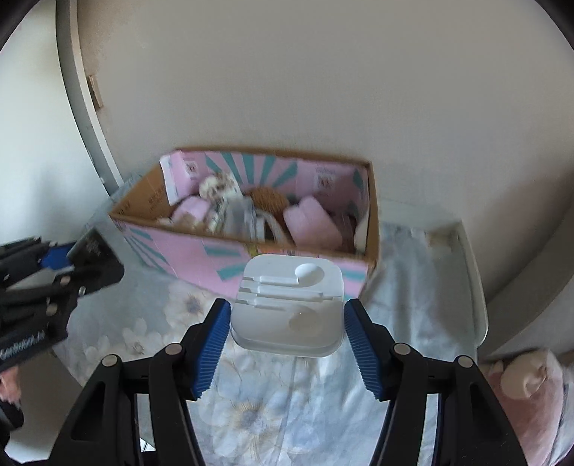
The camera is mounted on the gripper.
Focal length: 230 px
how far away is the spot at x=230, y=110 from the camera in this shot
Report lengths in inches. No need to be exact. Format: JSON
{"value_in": 11}
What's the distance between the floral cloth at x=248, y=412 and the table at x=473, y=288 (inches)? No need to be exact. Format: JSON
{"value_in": 12}
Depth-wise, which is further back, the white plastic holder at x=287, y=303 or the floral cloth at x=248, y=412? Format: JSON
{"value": "floral cloth"}
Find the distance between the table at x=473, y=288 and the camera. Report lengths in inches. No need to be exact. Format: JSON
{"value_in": 9}
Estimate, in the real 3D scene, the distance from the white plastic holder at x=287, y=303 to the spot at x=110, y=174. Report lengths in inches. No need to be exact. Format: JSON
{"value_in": 20}
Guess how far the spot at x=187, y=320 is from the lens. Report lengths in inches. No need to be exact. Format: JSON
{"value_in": 10}
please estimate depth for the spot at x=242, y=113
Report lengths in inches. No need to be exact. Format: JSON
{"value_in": 11}
